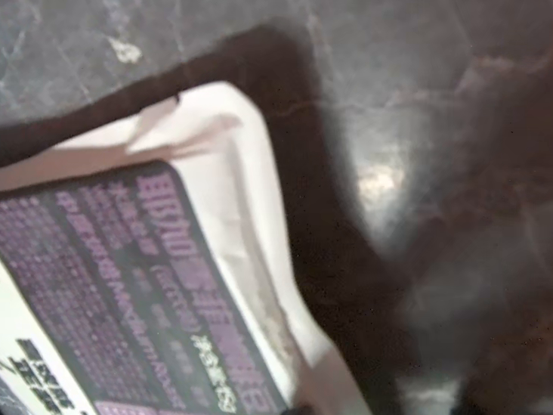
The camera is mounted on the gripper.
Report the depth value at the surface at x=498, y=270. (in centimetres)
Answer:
7.5
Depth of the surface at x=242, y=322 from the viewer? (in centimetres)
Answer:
9.1
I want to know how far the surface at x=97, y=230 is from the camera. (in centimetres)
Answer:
9.6
